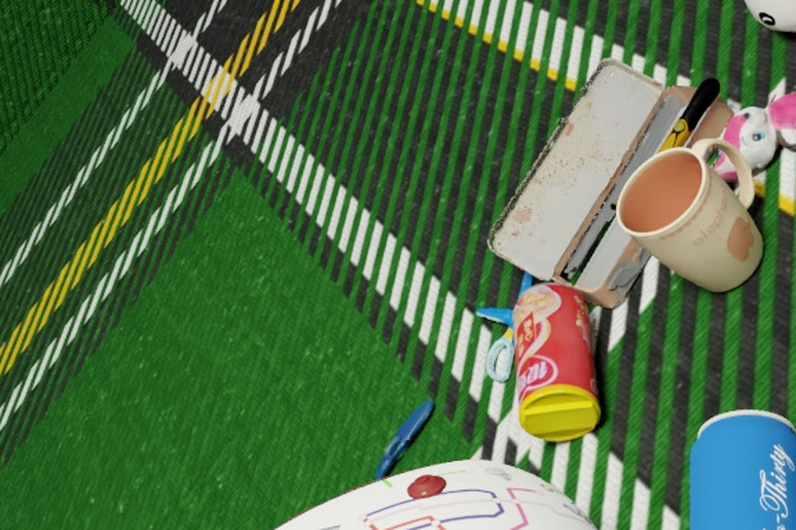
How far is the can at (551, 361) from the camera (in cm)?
106.3
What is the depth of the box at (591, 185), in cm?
114.1
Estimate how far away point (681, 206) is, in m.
0.96
